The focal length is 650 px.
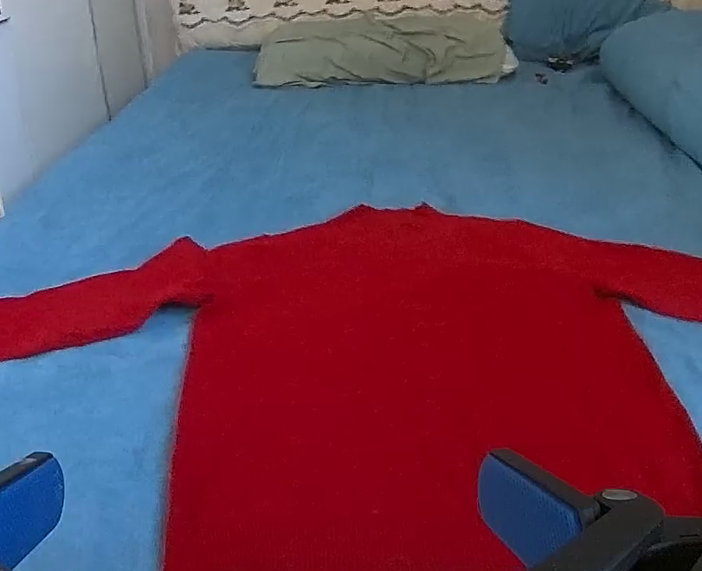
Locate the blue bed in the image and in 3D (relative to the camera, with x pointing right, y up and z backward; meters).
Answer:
(71, 403), at (-0.261, -0.110, -0.555)

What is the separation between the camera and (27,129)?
48.69 inches

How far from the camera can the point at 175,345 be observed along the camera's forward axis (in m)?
0.636

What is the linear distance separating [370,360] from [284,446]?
132 mm

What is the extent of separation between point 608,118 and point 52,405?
1146 mm

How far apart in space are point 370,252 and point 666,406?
390 millimetres

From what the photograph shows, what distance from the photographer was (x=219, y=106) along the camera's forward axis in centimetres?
137.0

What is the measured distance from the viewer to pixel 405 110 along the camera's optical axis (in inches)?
51.35

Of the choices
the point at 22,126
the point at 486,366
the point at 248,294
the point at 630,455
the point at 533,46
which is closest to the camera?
the point at 630,455

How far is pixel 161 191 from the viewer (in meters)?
0.974

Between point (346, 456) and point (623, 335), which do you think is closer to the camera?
point (346, 456)

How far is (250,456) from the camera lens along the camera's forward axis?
0.505m

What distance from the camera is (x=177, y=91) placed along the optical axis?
148.2 cm

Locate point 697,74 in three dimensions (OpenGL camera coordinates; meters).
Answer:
(0.626, 0.376, -0.988)

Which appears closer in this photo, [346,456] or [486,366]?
[346,456]

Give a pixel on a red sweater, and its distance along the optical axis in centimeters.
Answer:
(408,403), 55.3 centimeters

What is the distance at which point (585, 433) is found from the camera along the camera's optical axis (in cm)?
51.4

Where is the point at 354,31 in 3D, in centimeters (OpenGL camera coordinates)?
(1.9, 64.3, -154.5)

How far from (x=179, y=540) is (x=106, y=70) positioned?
1578 millimetres
